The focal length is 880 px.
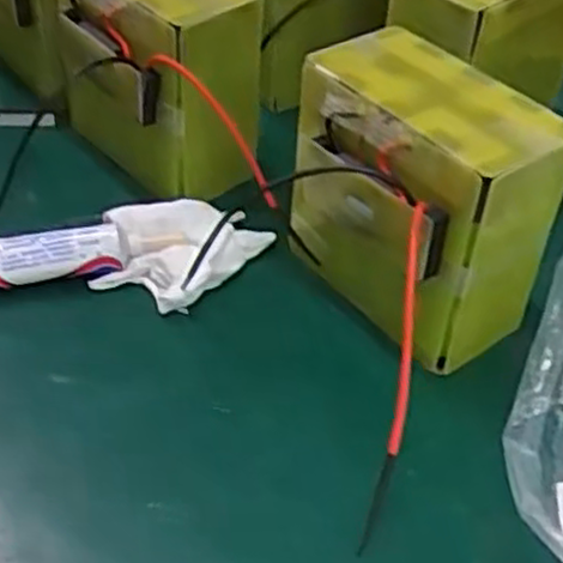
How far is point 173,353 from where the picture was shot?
52.5cm

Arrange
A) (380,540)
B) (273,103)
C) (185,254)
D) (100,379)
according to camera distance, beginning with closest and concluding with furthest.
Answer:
1. (380,540)
2. (100,379)
3. (185,254)
4. (273,103)

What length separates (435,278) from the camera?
1.568 ft

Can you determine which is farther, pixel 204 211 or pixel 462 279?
pixel 204 211

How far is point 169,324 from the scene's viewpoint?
53.8 cm

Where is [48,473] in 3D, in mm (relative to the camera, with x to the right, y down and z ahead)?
(-122, 101, 455)

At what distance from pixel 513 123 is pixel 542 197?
0.155 ft

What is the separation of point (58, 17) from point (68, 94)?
57mm

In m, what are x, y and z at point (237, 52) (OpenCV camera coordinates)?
(-0.027, -0.142, 0.542)

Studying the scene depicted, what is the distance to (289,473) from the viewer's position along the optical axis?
46.7 centimetres

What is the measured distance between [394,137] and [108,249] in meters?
0.189

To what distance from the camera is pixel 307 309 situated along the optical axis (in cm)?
56.5

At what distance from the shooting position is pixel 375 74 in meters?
0.487

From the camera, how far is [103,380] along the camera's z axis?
500mm

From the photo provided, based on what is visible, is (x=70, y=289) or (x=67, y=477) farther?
(x=70, y=289)

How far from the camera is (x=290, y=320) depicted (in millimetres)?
558

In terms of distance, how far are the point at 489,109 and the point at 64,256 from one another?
261 millimetres

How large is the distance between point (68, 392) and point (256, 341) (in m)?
0.119

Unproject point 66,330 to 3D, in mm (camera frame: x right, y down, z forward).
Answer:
(-129, 29, 524)

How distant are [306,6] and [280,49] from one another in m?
0.034

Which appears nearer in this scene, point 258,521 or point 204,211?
point 258,521

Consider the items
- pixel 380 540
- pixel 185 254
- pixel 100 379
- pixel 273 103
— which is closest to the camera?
pixel 380 540

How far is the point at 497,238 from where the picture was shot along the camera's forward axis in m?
0.504
